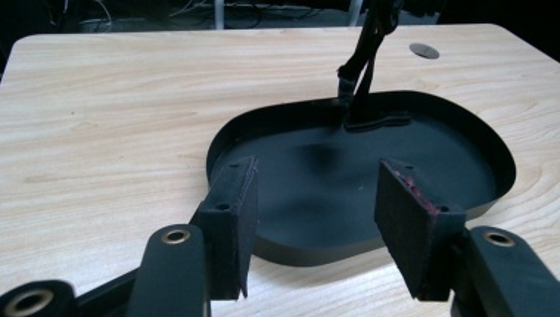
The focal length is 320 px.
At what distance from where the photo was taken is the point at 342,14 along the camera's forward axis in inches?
82.17

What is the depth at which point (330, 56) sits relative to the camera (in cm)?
44.7

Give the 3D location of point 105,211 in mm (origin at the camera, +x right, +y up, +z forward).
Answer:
(-132, -40, 243)

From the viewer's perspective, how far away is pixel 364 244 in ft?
0.75

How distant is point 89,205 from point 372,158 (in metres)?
0.25

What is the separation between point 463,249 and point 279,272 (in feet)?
0.58

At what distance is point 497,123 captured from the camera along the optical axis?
1.293 feet

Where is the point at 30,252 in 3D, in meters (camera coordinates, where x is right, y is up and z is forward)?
(-0.167, -0.063, 0.214)

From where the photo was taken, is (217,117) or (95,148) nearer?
(95,148)

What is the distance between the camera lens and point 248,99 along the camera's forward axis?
0.36 meters

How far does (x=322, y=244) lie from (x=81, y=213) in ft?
0.60

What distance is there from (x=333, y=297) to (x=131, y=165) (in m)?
0.20

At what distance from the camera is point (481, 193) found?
306 mm

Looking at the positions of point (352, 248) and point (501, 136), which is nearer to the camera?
point (352, 248)

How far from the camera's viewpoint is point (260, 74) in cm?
39.5

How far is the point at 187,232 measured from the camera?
0.228 ft

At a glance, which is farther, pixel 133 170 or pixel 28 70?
pixel 28 70
